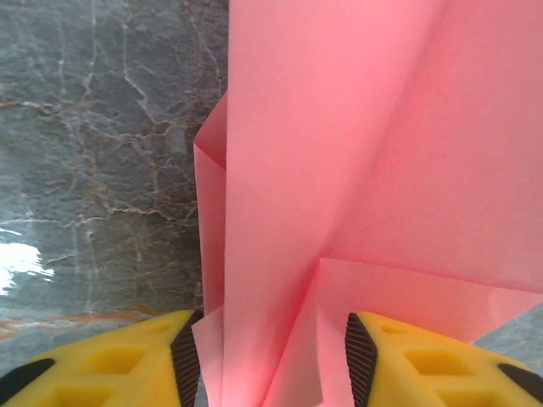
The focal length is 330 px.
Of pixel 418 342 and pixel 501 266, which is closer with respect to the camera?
pixel 418 342

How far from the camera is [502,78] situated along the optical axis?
3.46 inches

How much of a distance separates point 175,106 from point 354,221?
58 millimetres

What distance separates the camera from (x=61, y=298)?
0.086 metres

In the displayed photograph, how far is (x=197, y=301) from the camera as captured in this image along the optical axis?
0.334ft

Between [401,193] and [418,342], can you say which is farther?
[401,193]

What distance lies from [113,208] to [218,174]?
28mm

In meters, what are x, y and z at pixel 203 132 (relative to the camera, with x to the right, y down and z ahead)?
(-0.019, -0.018, 0.086)

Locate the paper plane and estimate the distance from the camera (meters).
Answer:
[339,153], 0.080 meters

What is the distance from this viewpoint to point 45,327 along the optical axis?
87 millimetres

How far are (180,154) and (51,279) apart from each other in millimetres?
46

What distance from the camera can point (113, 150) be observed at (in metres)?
0.079

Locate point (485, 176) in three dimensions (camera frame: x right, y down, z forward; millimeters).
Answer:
(60, -7, 94)

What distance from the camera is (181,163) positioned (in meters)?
0.087

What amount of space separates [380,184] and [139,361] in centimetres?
7.4

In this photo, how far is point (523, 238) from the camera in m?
0.096

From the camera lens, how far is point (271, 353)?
0.327 ft
